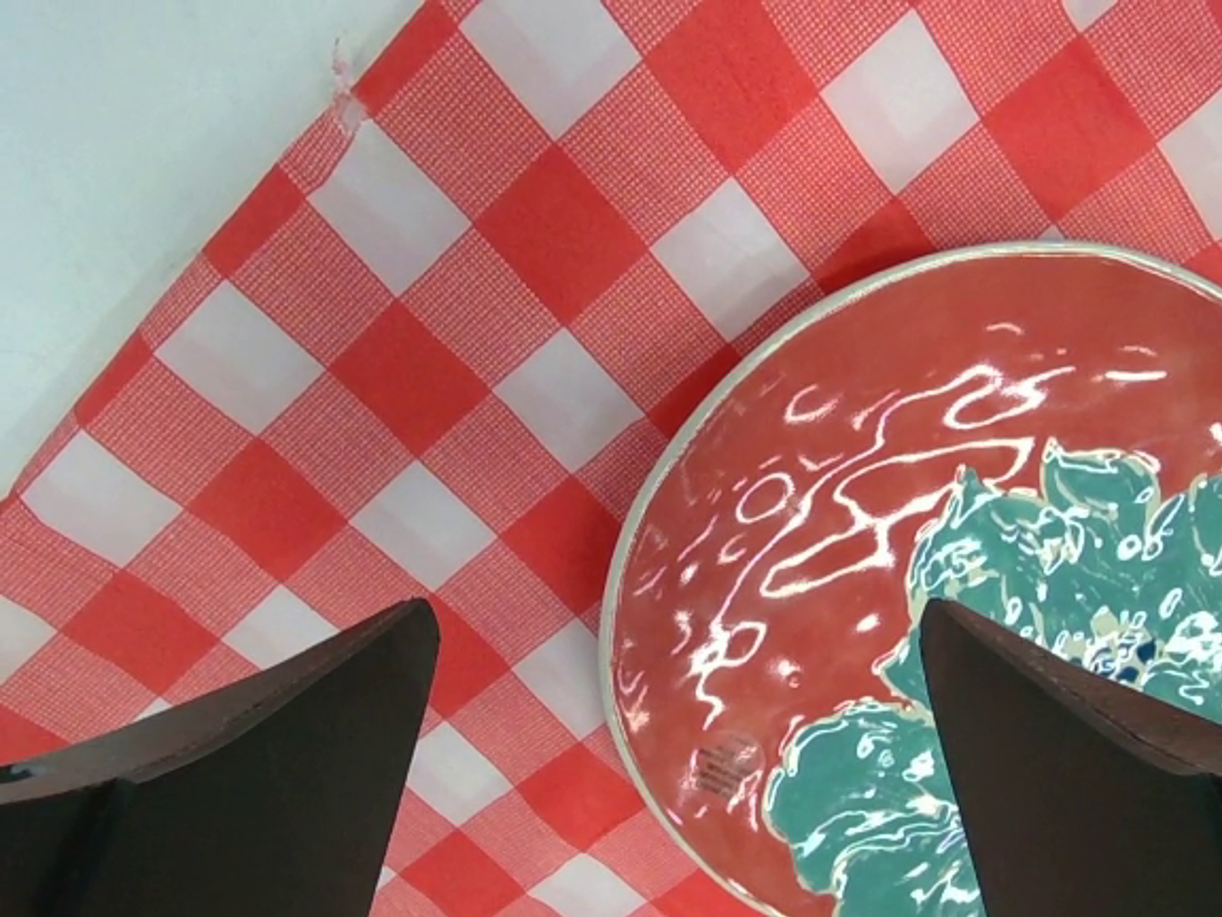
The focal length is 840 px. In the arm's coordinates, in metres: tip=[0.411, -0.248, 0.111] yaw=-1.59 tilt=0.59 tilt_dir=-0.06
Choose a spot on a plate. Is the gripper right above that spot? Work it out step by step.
Plate: pixel (1053, 436)
Spot straight below the gripper: (671, 512)
Gap right in the picture ~ 0.104 m
Gap up in the picture ~ 0.017 m
Picture right, in the arm's axes = (cos(yaw), sin(yaw)) = (cos(-1.59), sin(-1.59)) = (-0.019, -1.000)
Picture up, in the arm's axes = (-sin(yaw), cos(yaw)) = (1.000, -0.019)
Move = gap right * picture right + gap up * picture up = 0.104 * (-0.019, -1.000) + 0.017 * (1.000, -0.019) = (0.015, -0.104) m
New position = tip + move = (0.411, -0.248) + (0.015, -0.104) = (0.426, -0.352) m
Distance to move = sqrt(0.015**2 + (-0.104)**2) = 0.105 m
Lined up (within 0.02 m)? 0.105 >= 0.02, so no
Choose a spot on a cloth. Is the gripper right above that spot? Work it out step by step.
Cloth: pixel (416, 381)
Spot straight below the gripper: (671, 512)
Gap right in the picture ~ -0.068 m
Gap up in the picture ~ 0.033 m
Picture right, in the arm's axes = (cos(yaw), sin(yaw)) = (cos(-1.59), sin(-1.59)) = (-0.019, -1.000)
Picture up, in the arm's axes = (-sin(yaw), cos(yaw)) = (1.000, -0.019)
Move = gap right * picture right + gap up * picture up = -0.068 * (-0.019, -1.000) + 0.033 * (1.000, -0.019) = (0.034, 0.067) m
New position = tip + move = (0.411, -0.248) + (0.034, 0.067) = (0.445, -0.181) m
Distance to move = sqrt(0.034**2 + 0.067**2) = 0.075 m
Lined up (within 0.02 m)? 0.075 >= 0.02, so no
